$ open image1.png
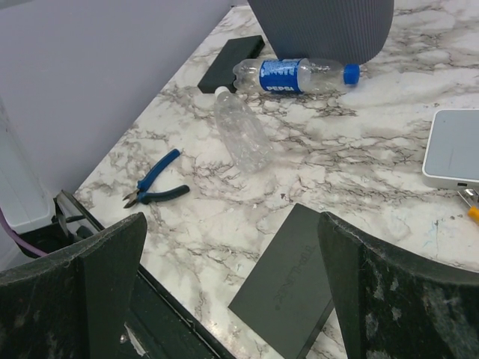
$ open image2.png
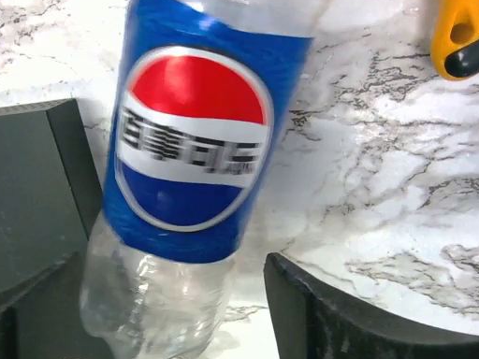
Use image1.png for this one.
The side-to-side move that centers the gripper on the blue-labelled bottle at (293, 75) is 10 centimeters to the right.
